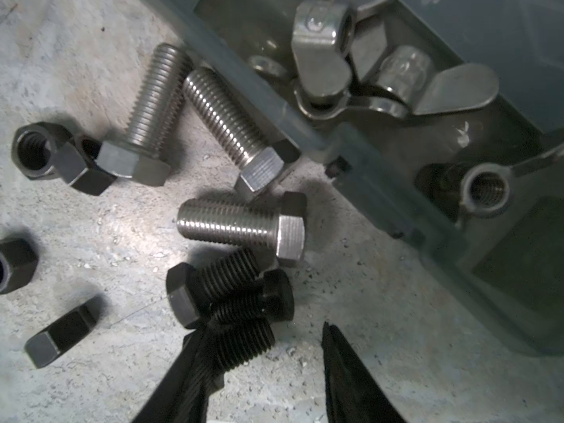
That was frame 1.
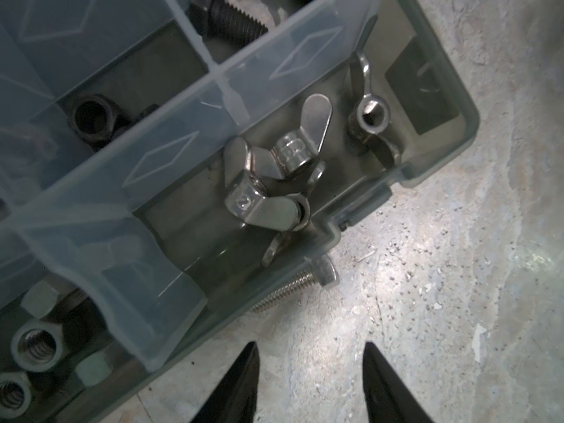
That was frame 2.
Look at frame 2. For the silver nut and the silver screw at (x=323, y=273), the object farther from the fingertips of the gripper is the silver nut.
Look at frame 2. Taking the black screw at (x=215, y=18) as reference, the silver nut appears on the left side in the photo.
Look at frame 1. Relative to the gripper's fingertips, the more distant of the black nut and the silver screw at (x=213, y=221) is the black nut.
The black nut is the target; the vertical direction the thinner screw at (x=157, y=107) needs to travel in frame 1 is down.
